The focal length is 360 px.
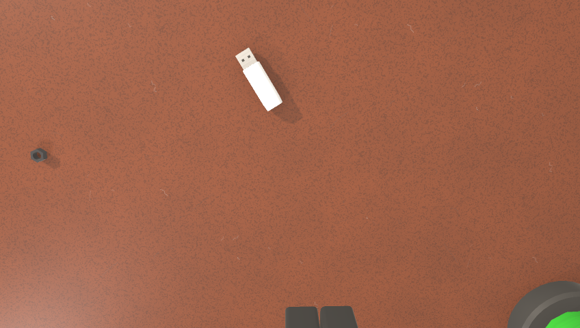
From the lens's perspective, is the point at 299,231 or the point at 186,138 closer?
the point at 186,138

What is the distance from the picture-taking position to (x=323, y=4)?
0.879 ft

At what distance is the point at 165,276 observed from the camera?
31.6 centimetres

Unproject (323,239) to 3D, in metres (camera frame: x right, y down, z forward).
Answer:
(0.030, 0.066, 0.313)

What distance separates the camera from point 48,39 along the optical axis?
0.268m

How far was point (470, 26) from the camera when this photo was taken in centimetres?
27.5

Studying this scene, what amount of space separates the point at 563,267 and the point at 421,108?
20.3 centimetres

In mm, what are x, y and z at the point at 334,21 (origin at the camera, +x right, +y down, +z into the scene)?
(33, -108, 271)

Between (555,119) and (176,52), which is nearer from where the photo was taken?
(176,52)

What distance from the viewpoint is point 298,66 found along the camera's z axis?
27.8cm

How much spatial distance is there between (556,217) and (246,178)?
27.3 centimetres

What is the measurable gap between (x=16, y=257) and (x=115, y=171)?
0.119 m

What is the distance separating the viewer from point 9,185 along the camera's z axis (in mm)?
293

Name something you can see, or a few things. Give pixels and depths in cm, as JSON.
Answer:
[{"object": "plug", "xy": [258, 79], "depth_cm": 27.0}, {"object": "nut", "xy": [35, 156], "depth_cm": 28.6}]

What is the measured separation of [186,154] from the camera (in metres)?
0.291

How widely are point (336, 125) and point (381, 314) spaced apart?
183 millimetres

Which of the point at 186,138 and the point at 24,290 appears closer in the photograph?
the point at 186,138

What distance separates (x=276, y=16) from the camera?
0.269 m
